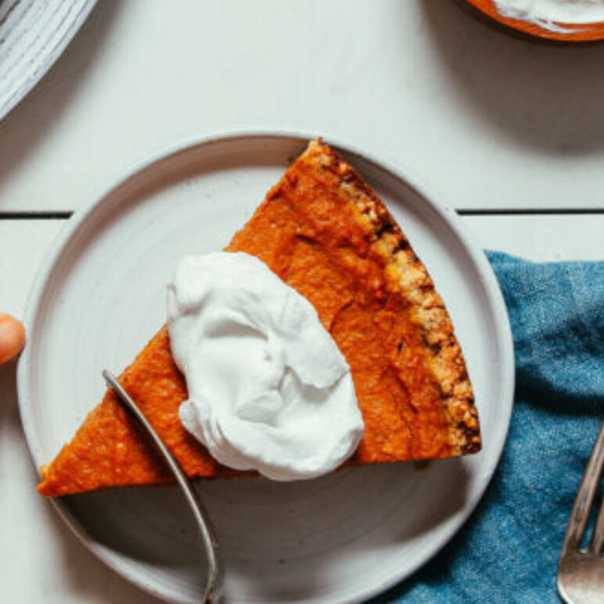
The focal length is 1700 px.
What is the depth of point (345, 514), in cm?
51.3
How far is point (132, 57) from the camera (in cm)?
52.8
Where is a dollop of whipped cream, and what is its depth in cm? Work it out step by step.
Location: (260, 370)
Opposite edges: (189, 257), (322, 472)
Size in the image = √((322 - 189)² + (472 - 257)²) = 253 px
Real size ≈ 7.1 cm
Depth = focal length · real size / size in the image = 1700 · 7.1 / 253 = 47.7 cm
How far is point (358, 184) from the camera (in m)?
0.491
